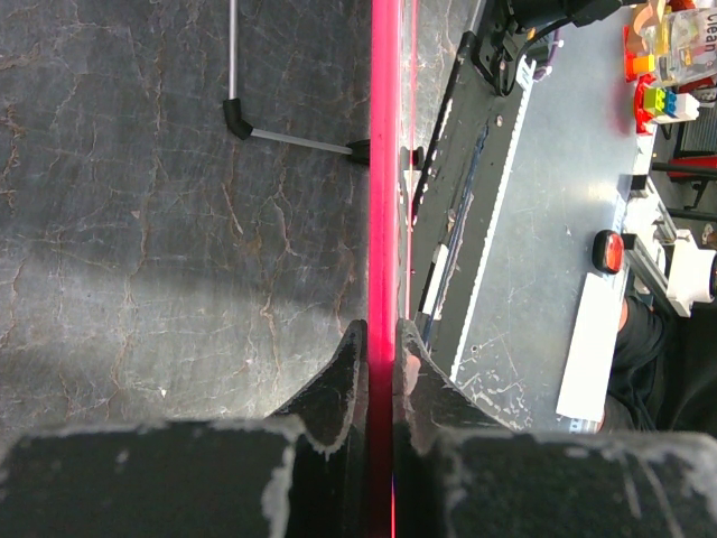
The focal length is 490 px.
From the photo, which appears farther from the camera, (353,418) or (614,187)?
(614,187)

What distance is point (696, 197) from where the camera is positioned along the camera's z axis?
12.558 feet

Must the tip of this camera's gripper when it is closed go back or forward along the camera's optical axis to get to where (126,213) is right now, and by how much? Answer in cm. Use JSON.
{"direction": "forward", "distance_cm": 12.4}

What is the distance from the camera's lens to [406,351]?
11.5 centimetres

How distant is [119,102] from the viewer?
26.7 centimetres

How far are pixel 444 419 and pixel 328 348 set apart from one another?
308mm

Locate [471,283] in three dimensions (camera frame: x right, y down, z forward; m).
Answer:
(0.119, 0.015, 0.505)

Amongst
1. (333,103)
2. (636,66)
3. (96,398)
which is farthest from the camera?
(636,66)

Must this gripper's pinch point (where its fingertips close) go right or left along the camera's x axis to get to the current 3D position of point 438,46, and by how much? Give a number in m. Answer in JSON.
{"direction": "right", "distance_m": 0.067}

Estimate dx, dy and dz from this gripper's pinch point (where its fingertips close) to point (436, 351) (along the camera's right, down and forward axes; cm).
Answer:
(7.0, 6.2, 32.4)

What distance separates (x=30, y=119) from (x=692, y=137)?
15.203 feet

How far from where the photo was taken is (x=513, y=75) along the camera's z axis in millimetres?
520

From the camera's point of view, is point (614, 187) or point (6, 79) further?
point (614, 187)

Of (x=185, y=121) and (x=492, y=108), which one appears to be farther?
(x=492, y=108)

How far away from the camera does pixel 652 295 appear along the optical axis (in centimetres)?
97.4

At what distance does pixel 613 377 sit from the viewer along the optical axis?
1041 mm

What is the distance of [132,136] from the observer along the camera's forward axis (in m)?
0.27

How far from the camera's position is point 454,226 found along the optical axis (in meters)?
0.48

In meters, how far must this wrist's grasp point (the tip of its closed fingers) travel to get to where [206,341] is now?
0.19

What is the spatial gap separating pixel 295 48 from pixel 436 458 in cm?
35.0

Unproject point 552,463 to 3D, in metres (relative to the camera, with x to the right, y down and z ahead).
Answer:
(0.013, 0.013, 0.033)

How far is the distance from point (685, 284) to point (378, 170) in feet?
3.58

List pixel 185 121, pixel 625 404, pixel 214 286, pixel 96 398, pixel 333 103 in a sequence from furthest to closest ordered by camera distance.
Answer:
pixel 625 404, pixel 333 103, pixel 214 286, pixel 185 121, pixel 96 398

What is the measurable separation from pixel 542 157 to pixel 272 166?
1.300ft

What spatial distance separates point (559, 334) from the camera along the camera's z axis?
66.6 cm

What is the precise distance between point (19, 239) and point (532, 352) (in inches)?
21.69

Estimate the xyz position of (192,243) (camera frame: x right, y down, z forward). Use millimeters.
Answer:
(-100, -15, 300)
